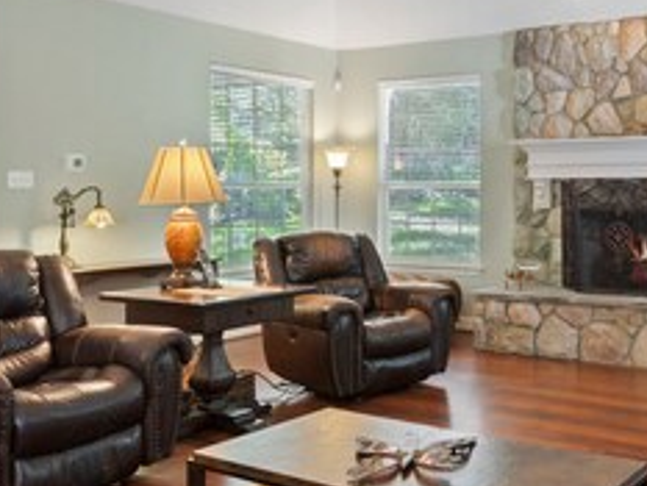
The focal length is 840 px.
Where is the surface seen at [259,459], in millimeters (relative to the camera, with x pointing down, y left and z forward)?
(626, 159, 2592)

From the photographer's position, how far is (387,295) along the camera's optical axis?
562cm

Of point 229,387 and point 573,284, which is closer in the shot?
point 229,387

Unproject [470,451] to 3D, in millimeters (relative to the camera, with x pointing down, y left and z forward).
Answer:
(618, -443, 2481)

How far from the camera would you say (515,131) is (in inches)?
266

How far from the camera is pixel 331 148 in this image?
7.91 m

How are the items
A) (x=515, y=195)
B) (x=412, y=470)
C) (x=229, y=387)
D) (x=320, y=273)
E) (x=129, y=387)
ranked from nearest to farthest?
1. (x=412, y=470)
2. (x=129, y=387)
3. (x=229, y=387)
4. (x=320, y=273)
5. (x=515, y=195)

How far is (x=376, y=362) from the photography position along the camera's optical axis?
5014 mm

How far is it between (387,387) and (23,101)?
2957 mm

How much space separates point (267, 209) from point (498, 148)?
6.95ft

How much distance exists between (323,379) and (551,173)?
2.58 meters

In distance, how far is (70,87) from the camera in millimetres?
6157

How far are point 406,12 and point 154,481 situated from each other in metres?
4.38

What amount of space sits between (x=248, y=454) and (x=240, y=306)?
1.92 metres

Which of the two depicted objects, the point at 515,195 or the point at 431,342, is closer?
the point at 431,342

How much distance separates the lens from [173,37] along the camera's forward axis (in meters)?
6.73

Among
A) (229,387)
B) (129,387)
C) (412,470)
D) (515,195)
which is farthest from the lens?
(515,195)

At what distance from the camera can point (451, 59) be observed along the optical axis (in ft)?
23.4

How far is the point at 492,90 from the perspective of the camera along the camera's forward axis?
6919 millimetres

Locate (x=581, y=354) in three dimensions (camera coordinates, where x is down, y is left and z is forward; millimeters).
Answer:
(815, -1861, 5843)

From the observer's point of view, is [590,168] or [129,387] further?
[590,168]

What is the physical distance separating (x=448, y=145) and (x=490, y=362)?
216cm

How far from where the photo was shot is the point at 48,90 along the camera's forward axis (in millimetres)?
6049
